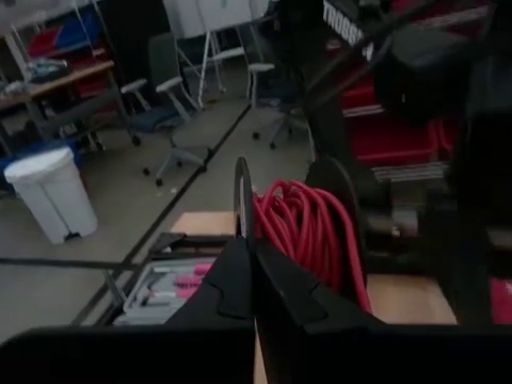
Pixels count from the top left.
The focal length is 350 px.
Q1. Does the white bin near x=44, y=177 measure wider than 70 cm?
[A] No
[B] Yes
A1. [A] No

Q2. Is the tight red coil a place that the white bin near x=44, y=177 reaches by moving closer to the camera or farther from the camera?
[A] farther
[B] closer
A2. [B] closer

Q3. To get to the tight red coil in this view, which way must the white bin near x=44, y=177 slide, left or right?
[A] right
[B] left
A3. [A] right

